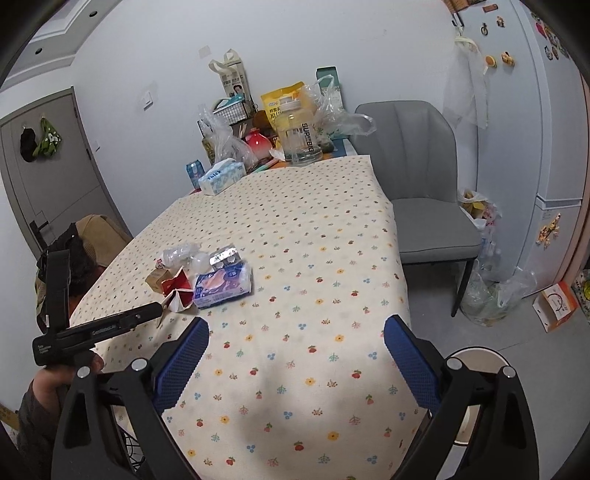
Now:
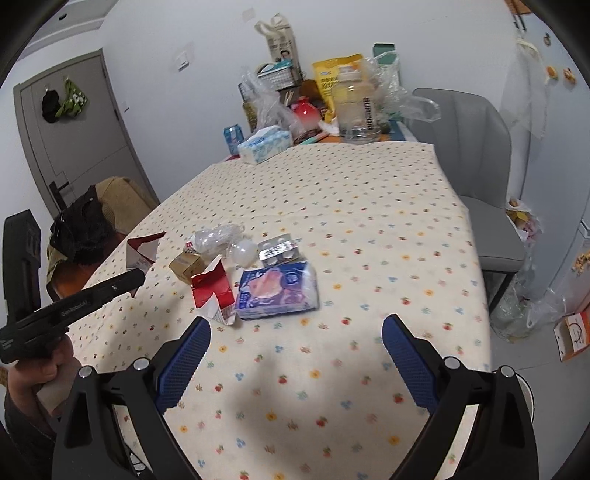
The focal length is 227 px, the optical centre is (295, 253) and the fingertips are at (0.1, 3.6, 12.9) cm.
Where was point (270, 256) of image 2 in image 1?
[218, 261]
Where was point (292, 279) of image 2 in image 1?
[232, 274]
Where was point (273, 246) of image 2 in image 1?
[219, 254]
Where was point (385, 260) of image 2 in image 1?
[307, 254]
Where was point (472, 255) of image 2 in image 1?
[385, 239]
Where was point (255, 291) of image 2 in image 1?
[206, 285]
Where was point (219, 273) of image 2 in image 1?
[182, 280]
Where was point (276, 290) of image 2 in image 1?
[220, 282]
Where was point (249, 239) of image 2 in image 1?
[206, 253]
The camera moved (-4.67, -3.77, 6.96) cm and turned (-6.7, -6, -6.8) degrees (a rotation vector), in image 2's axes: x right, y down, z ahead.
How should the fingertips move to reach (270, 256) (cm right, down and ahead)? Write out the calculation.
In image 1: (218, 261)
Lens distortion: small
Corrected for the turn = (218, 261) rotated by (6.7, 6, 6.8) degrees = (245, 227)
Parallax in y = 227 - 256 = -29 px
Pixels from centre = 227 - 253 = -26 px
Depth = (focal length · move down - pixels from centre · move ahead) / parallax = (227 · (-3.77) - (-26) · 6.96) / (-29) = (-855.79 - (-180.96)) / (-29) = -674.83 / (-29) = 23.3 cm
Right of the camera = (x - centre x) · depth / focal length = (270 - 295) · 23.3 / 227 = -2.6 cm
Down from the camera = (y - centre y) · depth / focal length = (256 - 253) · 23.3 / 227 = 0.3 cm
Offset = (right, down, depth) - fingertips = (-2.6, 0.3, 23.3) - (0.1, 3.6, 12.9) = (-2.7, -3.3, 10.4) cm
Would closing now pinch that exact spot? no
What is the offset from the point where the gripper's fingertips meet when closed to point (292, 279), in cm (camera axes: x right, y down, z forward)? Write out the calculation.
In image 1: (232, 274)
Lens distortion: small
Corrected for the turn = (232, 274) rotated by (6.7, 6, 6.8) degrees = (257, 241)
Parallax in y = 241 - 279 = -38 px
Pixels from centre = 241 - 253 = -12 px
Depth = (focal length · move down - pixels from centre · move ahead) / parallax = (227 · (-3.77) - (-12) · 6.96) / (-38) = (-855.79 - (-83.52)) / (-38) = -772.27 / (-38) = 20.3 cm
Right of the camera = (x - centre x) · depth / focal length = (292 - 295) · 20.3 / 227 = -0.3 cm
Down from the camera = (y - centre y) · depth / focal length = (279 - 253) · 20.3 / 227 = 2.3 cm
Offset = (right, down, depth) - fingertips = (-0.3, 2.3, 20.3) - (0.1, 3.6, 12.9) = (-0.4, -1.3, 7.4) cm
Would closing now pinch that exact spot? no
